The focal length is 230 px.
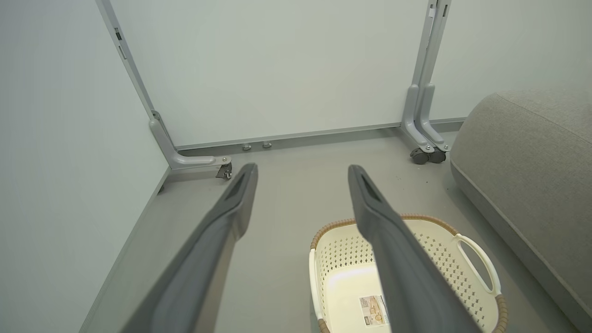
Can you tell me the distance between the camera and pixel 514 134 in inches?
18.46

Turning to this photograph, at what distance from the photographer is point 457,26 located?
0.745 meters

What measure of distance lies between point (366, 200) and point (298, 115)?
81.2cm

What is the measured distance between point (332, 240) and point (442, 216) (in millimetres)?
386

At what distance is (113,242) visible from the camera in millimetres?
493

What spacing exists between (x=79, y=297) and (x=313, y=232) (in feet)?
1.693

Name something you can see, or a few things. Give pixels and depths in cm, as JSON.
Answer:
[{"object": "wall panels", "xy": [277, 70], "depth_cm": 76.7}]

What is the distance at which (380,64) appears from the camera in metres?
0.796

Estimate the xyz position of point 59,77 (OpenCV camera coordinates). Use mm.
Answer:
(-444, -155, 397)

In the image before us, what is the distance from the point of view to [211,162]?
2.625 feet

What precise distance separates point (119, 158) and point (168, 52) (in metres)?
0.365

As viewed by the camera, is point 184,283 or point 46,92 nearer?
point 184,283

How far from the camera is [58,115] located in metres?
0.390

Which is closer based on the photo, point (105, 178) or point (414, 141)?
point (105, 178)

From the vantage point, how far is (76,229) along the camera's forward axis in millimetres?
406

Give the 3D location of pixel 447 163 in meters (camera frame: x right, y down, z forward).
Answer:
(0.558, 0.011, 0.829)

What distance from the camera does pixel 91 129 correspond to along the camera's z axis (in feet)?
1.526

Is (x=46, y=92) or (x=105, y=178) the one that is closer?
(x=46, y=92)
